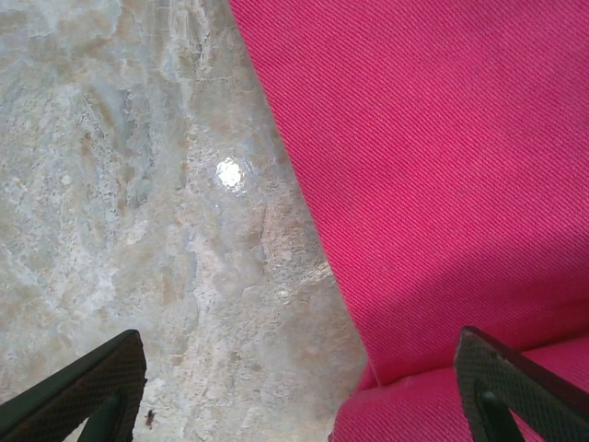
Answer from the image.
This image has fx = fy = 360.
Input: i need the depth for point (247, 185)
Measure in cm.
Output: 17.2 cm
Input: Work out how far point (96, 243) is from the camera's viewpoint. Measure in cm.
Output: 19.1 cm
Input: Which is closer to where the photo was taken from, point (83, 46) or point (463, 355)?
Output: point (463, 355)
Input: As seen in the photo, which lies farther from the camera: point (89, 273) or point (352, 122)?
Output: point (89, 273)
